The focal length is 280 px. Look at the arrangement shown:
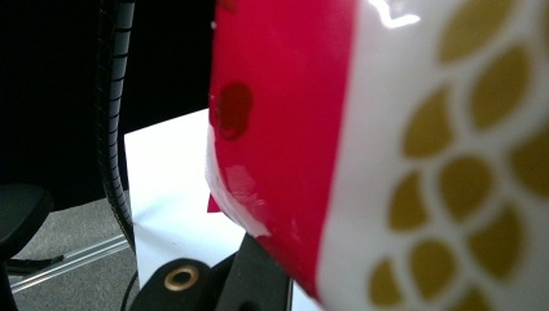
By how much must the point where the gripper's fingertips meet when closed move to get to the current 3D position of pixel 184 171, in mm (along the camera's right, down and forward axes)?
(-105, 11, 191)

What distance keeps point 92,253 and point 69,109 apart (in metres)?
0.597

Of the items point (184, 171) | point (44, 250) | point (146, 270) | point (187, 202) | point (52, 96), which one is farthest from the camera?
point (44, 250)

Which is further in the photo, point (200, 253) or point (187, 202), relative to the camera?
point (187, 202)

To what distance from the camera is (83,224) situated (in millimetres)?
1249

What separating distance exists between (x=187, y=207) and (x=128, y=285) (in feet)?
3.046

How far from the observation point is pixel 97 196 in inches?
43.02

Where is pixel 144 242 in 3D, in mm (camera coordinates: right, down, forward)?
(-105, 71, 228)

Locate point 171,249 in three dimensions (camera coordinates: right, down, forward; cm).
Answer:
(-8.0, 7.4, 21.9)

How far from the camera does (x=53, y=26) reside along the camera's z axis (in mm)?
703

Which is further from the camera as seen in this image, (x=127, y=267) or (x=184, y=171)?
(x=127, y=267)

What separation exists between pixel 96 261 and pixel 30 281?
22.9 cm

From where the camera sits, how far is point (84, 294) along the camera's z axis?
967 millimetres

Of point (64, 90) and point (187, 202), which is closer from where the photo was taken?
point (187, 202)

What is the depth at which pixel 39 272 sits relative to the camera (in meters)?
1.056

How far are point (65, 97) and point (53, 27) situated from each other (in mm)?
199

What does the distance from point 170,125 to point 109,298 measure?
2.827ft

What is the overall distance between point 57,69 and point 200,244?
0.821 m

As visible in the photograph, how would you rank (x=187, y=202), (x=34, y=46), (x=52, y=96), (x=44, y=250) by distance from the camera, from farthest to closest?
(x=44, y=250), (x=52, y=96), (x=34, y=46), (x=187, y=202)

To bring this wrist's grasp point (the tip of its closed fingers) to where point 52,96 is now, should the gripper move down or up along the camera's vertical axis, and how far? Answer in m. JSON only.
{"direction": "up", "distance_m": 0.175}

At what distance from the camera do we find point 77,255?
110.3 cm

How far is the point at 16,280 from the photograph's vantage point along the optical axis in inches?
41.40

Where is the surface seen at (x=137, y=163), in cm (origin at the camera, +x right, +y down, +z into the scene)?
(-16.0, 1.0, 32.9)

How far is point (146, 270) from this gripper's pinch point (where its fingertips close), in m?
0.159

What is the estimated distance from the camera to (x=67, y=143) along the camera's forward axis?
90.6 cm

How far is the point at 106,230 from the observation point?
1205mm
